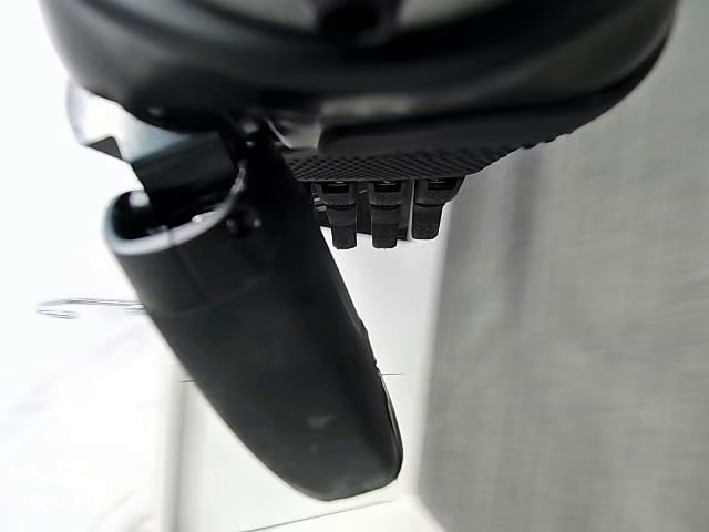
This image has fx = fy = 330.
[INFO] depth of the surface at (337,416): 7 cm.
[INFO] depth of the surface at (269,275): 5 cm.
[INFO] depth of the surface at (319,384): 6 cm.
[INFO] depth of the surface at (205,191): 5 cm.
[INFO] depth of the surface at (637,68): 5 cm.
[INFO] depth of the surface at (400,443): 8 cm.
